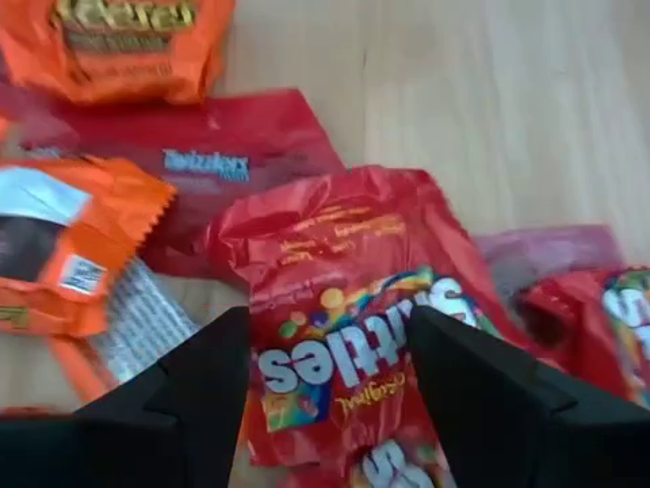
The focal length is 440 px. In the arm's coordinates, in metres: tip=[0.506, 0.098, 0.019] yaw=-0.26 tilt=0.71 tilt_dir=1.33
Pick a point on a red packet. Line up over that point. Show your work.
Red packet: pixel (345, 246)
Where the gripper would land: (331, 321)
Offset right in the picture ≈ 0.005 m
Offset up in the picture ≈ 0.020 m
Picture right, in the arm's axes = (cos(yaw), sin(yaw)) = (cos(-0.26), sin(-0.26)) = (0.966, -0.257)
Picture up, in the arm's axes = (-sin(yaw), cos(yaw)) = (0.257, 0.966)
Move = offset right × picture right + offset up × picture up = 0.005 × (0.966, -0.257) + 0.020 × (0.257, 0.966) = (0.010, 0.018) m
New position = tip + move = (0.506, 0.098) + (0.010, 0.018) = (0.516, 0.116) m
Length of the move = √(0.010² + 0.018²) = 0.021 m
Lined up before the move (within 0.02 m)? 0.021 ≥ 0.02, so no
